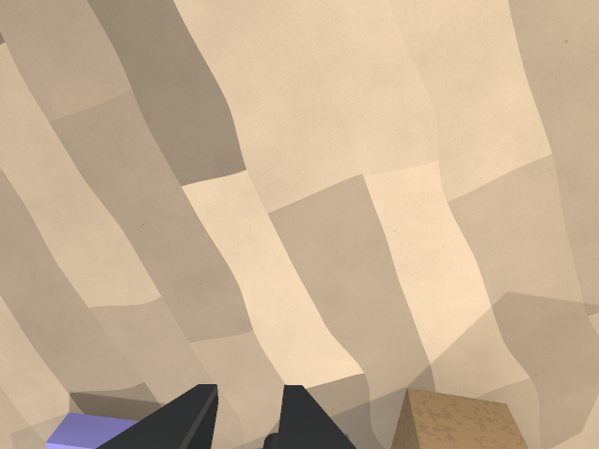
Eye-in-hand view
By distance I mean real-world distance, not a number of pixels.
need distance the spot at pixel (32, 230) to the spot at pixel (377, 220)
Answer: about 175 mm
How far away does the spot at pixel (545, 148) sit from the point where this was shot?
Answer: about 193 mm
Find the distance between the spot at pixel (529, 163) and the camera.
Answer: about 196 mm
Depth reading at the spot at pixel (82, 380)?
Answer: about 258 mm
